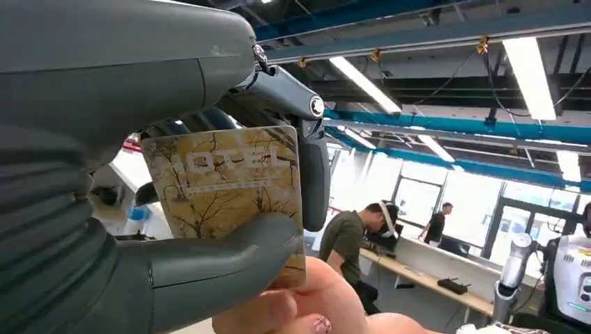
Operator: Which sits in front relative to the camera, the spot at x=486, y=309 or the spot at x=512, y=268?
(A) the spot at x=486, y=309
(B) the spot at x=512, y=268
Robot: (B) the spot at x=512, y=268
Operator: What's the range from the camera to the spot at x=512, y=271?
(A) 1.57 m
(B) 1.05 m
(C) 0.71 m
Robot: (A) 1.57 m
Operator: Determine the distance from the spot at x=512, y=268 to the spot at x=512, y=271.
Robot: 0.01 m
